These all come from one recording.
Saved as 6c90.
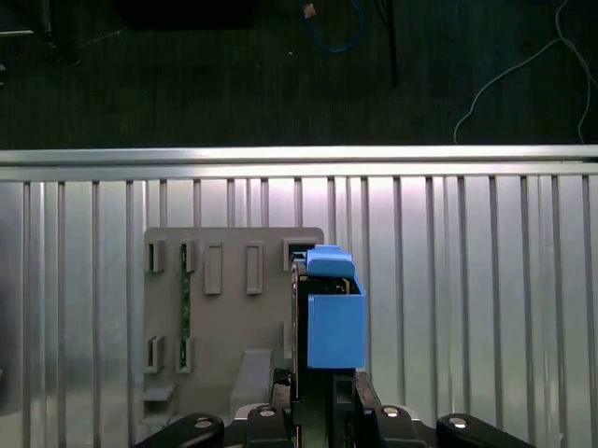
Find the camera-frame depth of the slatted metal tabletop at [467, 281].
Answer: I'd say 44.5 cm.
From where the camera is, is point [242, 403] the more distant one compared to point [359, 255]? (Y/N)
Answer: N
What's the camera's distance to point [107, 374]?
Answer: 42.5 cm or so.
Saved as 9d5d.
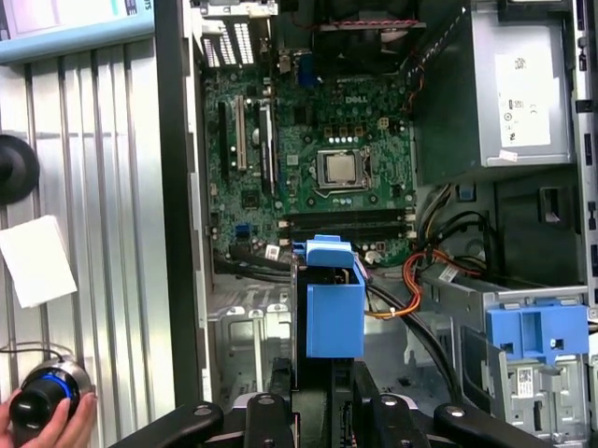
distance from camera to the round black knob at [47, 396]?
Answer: Around 39.7 cm.
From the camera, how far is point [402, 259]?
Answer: Point [402, 259] sits about 44.2 cm away.
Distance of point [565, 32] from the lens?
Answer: Around 30.7 cm.
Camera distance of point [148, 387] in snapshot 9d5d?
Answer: Roughly 44.9 cm from the viewpoint.
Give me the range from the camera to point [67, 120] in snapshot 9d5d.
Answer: Around 44.5 cm.
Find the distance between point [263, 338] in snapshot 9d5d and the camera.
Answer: Estimated at 44.7 cm.
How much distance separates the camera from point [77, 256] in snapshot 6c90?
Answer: Estimated at 42.5 cm.
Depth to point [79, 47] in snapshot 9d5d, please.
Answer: Depth: 42.3 cm.
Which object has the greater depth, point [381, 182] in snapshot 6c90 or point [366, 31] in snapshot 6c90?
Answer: Point [366, 31] in snapshot 6c90 is more distant.
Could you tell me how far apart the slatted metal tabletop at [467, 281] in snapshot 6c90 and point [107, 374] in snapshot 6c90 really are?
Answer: Just about 43.9 cm.
